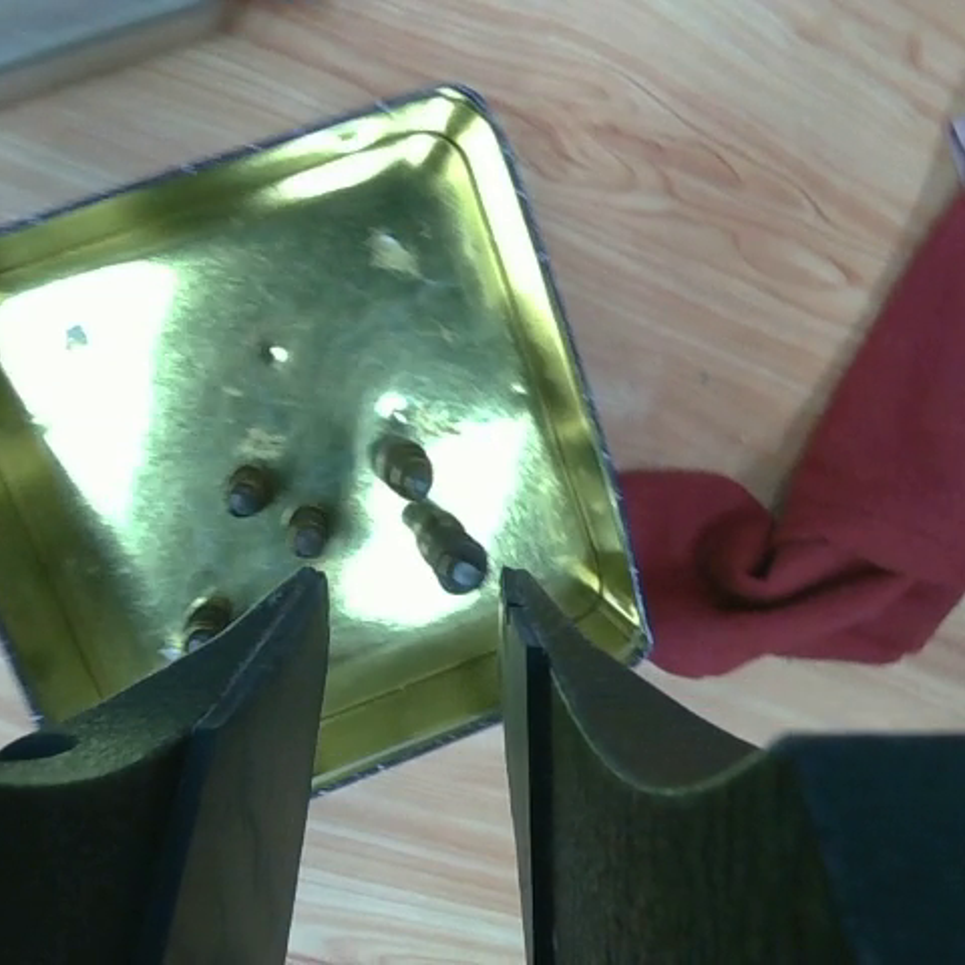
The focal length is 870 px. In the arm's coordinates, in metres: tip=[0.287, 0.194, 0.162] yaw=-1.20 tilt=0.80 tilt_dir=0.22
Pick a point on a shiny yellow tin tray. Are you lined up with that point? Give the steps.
Shiny yellow tin tray: at (280, 312)
Spot straight below the gripper: (367, 504)
Offset right in the image ≈ -0.027 m
Offset up in the image ≈ 0.062 m
Image right, in the arm's axes = (cos(yaw), sin(yaw)) = (cos(-1.20), sin(-1.20)) = (0.362, -0.932)
Image up, in the arm's axes = (-sin(yaw), cos(yaw)) = (0.932, 0.362)
Move = offset right × image right + offset up × image up = -0.027 × (0.362, -0.932) + 0.062 × (0.932, 0.362) = (0.048, 0.048) m
New position = tip + move = (0.287, 0.194) + (0.048, 0.048) = (0.335, 0.242) m
Distance to move = √(0.048² + 0.048²) = 0.068 m
Lined up (within 0.02 m)? 0.068 ≥ 0.02, so no
